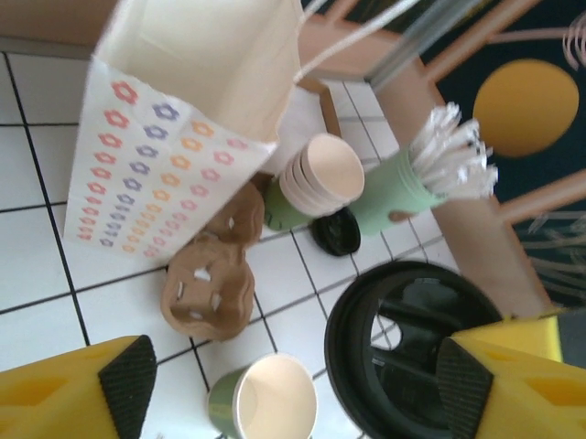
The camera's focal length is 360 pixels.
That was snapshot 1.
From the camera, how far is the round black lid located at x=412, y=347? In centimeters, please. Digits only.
16.4

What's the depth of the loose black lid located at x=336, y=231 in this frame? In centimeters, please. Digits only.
57.8

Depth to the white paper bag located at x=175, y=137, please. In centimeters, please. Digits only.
22.8

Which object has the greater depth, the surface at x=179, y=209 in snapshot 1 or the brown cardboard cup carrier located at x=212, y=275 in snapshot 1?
brown cardboard cup carrier located at x=212, y=275 in snapshot 1

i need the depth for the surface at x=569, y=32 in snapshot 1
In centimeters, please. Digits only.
62.3

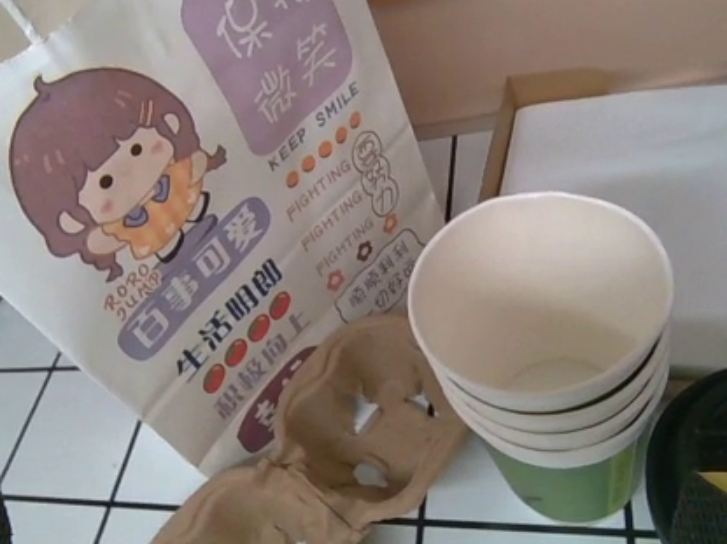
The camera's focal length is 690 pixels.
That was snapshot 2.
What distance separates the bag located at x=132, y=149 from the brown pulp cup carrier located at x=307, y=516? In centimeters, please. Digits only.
20.1

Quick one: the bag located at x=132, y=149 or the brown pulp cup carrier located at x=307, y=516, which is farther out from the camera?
brown pulp cup carrier

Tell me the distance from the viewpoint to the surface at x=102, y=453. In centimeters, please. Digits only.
45.2

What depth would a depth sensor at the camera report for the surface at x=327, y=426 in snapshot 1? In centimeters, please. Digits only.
46.9

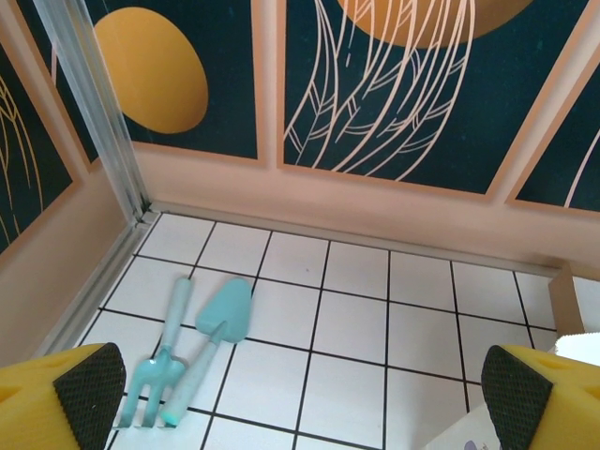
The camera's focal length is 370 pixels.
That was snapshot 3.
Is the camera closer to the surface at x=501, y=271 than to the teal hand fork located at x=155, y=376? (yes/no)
No.

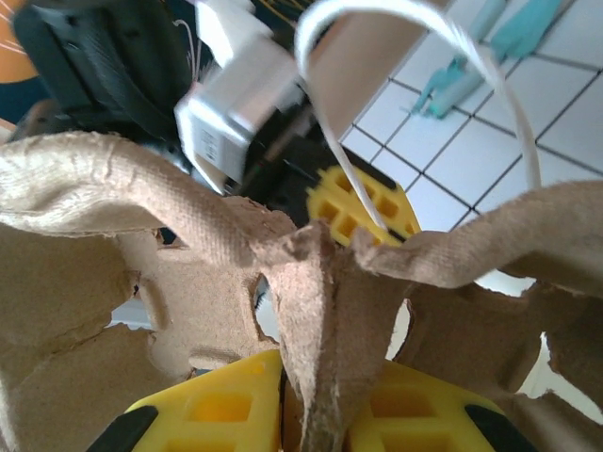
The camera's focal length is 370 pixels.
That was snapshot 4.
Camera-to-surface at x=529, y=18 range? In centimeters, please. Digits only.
48.1

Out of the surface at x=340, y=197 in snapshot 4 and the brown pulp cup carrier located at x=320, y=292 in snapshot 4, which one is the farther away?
surface at x=340, y=197 in snapshot 4

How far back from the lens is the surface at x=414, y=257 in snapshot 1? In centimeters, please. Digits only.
70.8

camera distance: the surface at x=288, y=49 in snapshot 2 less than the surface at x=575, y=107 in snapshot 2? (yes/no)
Yes.

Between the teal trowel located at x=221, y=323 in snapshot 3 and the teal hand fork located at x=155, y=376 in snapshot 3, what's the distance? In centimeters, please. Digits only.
10.2

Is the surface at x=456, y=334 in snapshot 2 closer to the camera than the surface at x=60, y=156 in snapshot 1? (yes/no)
Yes.

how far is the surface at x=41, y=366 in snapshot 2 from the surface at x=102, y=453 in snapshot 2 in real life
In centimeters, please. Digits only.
11.5

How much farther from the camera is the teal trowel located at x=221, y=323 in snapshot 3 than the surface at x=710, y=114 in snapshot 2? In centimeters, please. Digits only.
7.4

